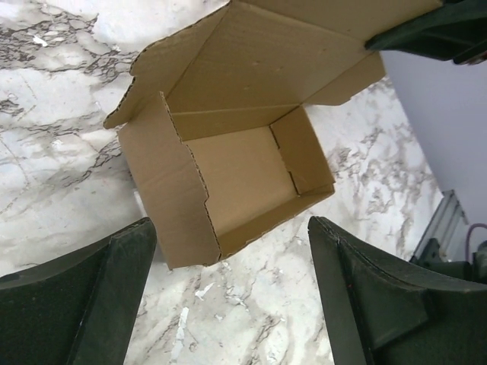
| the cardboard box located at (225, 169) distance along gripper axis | 0.114 meters |
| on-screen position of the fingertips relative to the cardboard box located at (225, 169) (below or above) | below |
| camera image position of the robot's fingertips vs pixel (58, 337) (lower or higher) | higher |
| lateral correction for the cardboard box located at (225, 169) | left |
